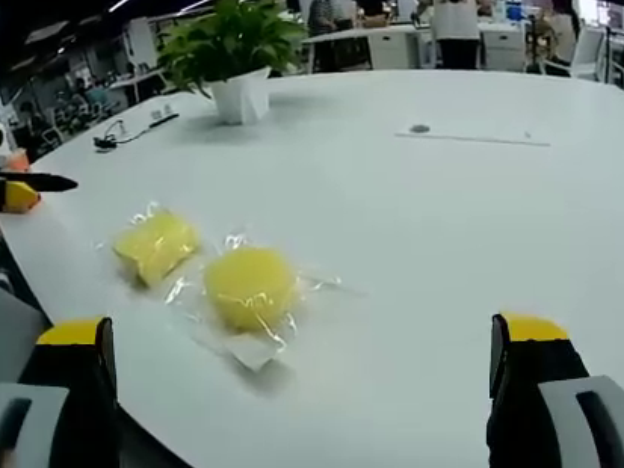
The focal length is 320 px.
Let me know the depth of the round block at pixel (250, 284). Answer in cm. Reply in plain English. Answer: Measured from the camera, the round block at pixel (250, 284) is 27.1 centimeters away.
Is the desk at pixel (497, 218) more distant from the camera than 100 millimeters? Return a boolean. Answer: True
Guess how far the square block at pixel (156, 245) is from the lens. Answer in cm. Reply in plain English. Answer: The distance between the lens and the square block at pixel (156, 245) is 33.7 centimeters.
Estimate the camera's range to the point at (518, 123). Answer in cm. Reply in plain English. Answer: In this image, the depth of the point at (518, 123) is roughly 50.4 centimeters.
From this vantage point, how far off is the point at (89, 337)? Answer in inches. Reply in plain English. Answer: The estimated depth of the point at (89, 337) from the camera is 3.2 inches.
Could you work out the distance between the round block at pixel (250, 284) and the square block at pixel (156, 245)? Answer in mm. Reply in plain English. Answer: The segment joining the round block at pixel (250, 284) and the square block at pixel (156, 245) has a length of 144 millimeters.
